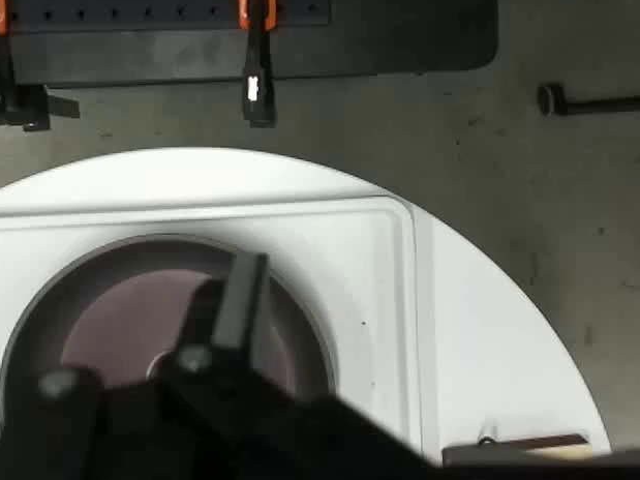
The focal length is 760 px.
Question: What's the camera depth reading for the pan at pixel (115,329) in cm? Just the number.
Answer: 75.6

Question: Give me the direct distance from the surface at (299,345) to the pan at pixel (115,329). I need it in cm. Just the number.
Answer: 18.4

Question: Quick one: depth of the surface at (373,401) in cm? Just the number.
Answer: 77.5

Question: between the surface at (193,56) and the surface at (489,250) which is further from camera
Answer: surface at (489,250)

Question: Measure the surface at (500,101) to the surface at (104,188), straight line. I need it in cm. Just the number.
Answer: 93.3

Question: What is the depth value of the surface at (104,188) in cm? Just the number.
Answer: 74.9

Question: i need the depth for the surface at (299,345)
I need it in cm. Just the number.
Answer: 73.3

